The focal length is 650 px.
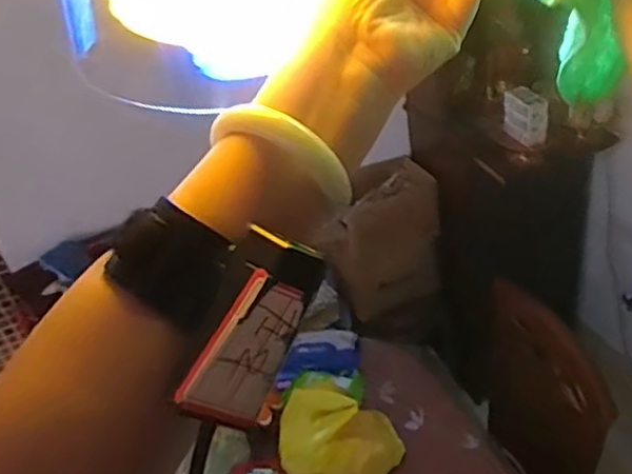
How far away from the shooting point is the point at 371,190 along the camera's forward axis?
2.024m

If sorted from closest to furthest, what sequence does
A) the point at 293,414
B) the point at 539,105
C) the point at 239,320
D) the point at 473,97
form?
the point at 239,320 → the point at 293,414 → the point at 539,105 → the point at 473,97

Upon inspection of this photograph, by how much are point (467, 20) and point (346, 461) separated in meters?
1.113

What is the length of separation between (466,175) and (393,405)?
0.723m

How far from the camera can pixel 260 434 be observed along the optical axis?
138.6 cm

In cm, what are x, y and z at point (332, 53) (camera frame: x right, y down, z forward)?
(1.0, -8.3, 29.3)

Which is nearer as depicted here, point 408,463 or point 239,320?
point 239,320

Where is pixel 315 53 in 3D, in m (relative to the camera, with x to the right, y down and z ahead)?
(0.002, -0.082, 0.293)

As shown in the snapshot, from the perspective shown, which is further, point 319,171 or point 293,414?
point 293,414

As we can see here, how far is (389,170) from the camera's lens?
207.6 centimetres

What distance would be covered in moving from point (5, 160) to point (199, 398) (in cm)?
162.0

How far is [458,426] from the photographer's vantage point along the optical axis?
1.454 metres

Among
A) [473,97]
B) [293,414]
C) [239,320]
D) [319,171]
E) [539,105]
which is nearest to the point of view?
[239,320]

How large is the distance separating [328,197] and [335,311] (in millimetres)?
1630

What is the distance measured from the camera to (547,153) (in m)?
1.735

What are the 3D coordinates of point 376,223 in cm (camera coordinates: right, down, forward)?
(19.1, -4.2, 190.8)

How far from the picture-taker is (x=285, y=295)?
23.4 cm

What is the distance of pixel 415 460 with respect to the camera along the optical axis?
1.372 meters

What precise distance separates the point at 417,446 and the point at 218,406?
125.1 centimetres

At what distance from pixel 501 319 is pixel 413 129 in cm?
76.7

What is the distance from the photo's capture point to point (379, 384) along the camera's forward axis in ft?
5.008

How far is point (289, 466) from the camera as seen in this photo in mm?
1223

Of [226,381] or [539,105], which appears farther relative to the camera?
[539,105]
